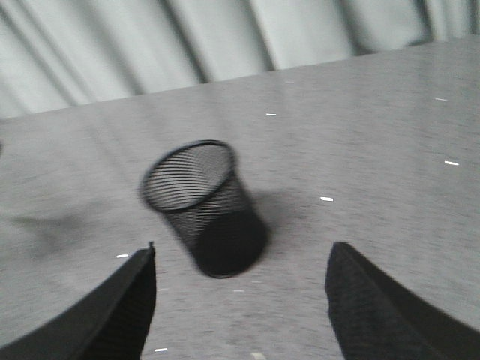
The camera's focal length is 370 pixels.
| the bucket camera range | 28.2 centimeters. |
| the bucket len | 12.8 centimeters. |
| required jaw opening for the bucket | 7.0 centimeters. |
